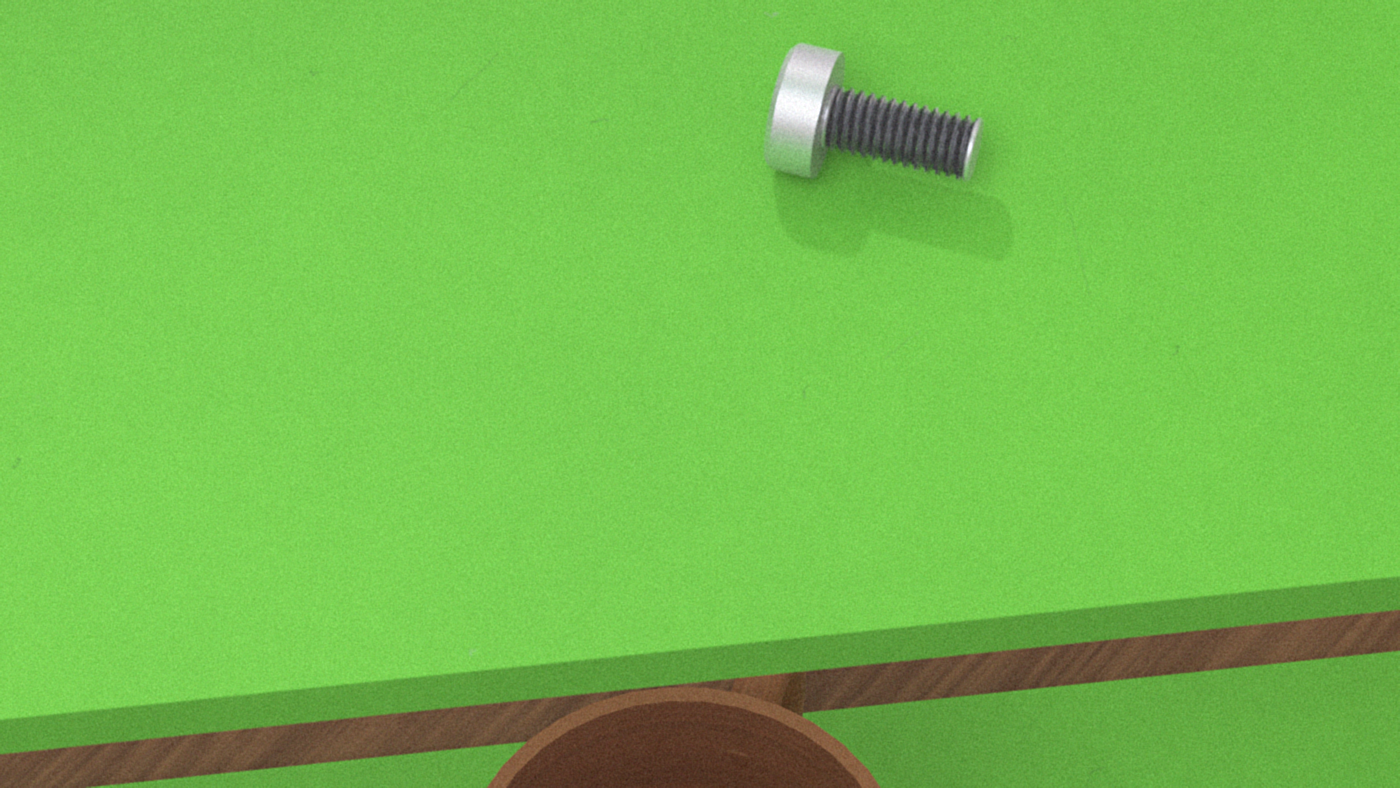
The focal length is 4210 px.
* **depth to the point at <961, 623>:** 57.7 cm
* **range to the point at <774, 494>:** 58.9 cm
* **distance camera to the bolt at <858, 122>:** 61.4 cm
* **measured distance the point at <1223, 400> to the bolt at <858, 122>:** 6.7 cm
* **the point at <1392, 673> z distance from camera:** 89.8 cm
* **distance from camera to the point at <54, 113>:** 62.8 cm
